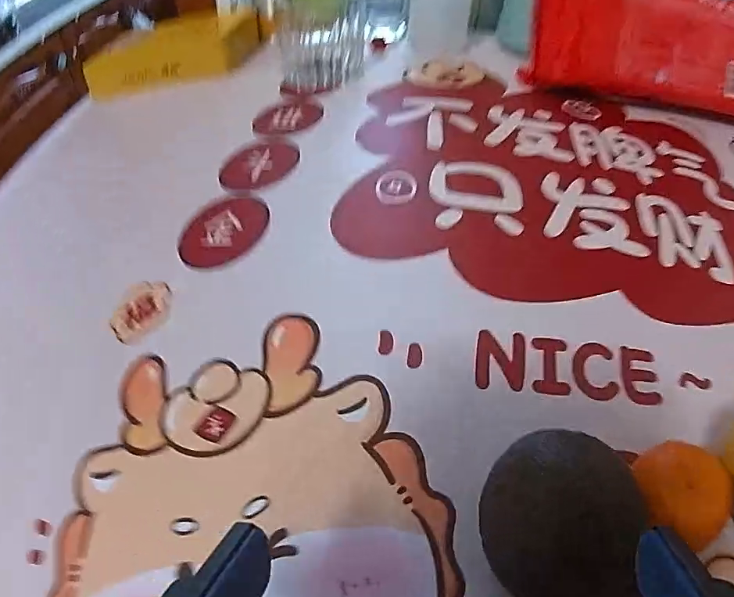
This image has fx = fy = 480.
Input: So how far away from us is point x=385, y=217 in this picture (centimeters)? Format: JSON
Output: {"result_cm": 27.7}
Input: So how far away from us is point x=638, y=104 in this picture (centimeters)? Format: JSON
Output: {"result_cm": 40.0}
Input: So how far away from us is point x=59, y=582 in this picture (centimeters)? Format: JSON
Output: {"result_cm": 15.1}
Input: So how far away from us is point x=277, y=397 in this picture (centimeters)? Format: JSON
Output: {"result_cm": 20.4}
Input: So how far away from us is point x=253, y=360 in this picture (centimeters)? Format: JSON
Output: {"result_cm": 21.7}
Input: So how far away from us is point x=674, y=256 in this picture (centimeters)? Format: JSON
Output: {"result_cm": 25.6}
